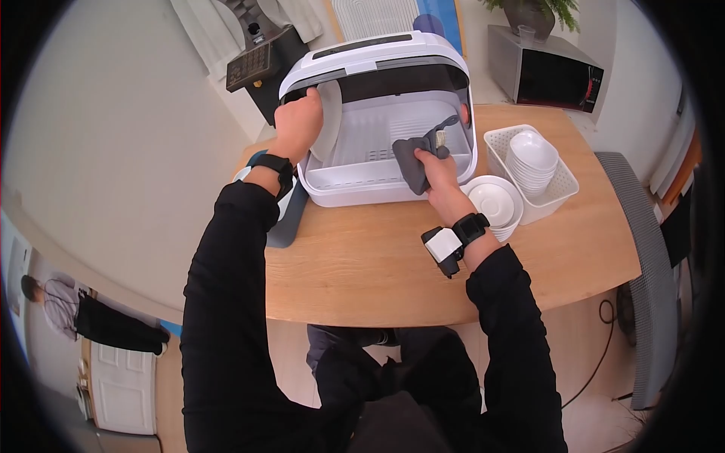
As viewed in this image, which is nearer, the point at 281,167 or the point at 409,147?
the point at 281,167

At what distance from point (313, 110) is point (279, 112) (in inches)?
2.12

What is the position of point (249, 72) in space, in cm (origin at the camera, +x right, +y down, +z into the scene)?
(-37.4, -53.0, 64.4)

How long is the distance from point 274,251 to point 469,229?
427mm

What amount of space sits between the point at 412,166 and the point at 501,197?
0.558 ft

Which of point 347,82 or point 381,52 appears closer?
point 381,52

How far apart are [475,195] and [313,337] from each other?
24.74 inches

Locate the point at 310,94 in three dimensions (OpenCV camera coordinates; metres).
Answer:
(-0.071, -0.207, 0.337)

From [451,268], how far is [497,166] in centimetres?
25.4

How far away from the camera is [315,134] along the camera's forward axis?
1.145 ft

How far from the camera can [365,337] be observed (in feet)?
2.646

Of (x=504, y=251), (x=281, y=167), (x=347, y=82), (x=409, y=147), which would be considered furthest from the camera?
(x=347, y=82)

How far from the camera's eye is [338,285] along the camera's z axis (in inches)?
17.06

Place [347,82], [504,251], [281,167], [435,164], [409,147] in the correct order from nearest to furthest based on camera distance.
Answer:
1. [504,251]
2. [281,167]
3. [435,164]
4. [409,147]
5. [347,82]

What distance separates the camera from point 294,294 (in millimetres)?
452

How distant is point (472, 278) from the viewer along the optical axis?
26.7 cm

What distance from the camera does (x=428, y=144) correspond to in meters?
0.373

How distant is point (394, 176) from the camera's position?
48.5 cm

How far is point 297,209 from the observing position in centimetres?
52.6

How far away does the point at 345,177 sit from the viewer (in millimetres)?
510

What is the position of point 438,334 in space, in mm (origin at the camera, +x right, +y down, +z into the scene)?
(240, 324, 570)

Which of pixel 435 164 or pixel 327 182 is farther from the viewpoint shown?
pixel 327 182

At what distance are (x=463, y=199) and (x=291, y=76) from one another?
36.8 centimetres
